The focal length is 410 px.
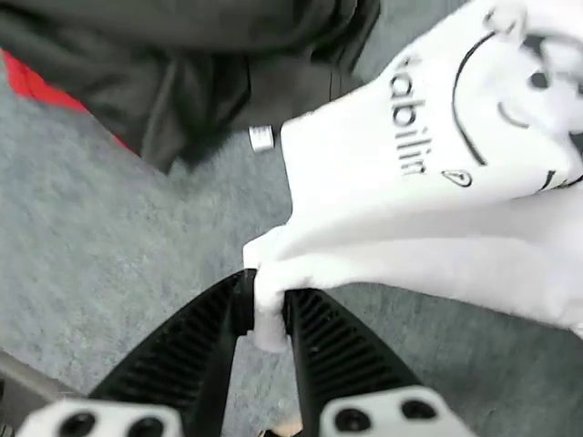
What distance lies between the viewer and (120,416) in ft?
0.235

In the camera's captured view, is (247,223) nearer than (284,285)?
No

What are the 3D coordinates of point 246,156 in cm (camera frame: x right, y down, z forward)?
(-2.3, -3.9, 27.9)

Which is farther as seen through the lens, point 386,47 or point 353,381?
point 386,47

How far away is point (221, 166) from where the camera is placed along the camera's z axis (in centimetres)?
28.3

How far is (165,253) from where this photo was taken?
0.962 ft

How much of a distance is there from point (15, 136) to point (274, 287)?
286 millimetres

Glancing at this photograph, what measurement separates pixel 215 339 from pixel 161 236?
8.13 inches

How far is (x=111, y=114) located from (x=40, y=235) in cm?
11.6

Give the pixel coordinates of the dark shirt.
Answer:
(183, 63)

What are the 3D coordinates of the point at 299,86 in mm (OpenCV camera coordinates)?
(11, -80, 259)

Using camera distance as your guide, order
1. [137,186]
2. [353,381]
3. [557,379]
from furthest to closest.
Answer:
[137,186] → [557,379] → [353,381]

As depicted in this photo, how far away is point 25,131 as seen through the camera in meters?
0.313

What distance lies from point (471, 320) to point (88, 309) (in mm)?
263

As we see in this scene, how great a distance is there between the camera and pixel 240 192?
28.1cm

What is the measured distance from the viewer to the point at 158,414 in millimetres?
72

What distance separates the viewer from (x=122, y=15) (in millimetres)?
225

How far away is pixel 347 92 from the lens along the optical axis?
26.1cm

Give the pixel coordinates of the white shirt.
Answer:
[429,209]
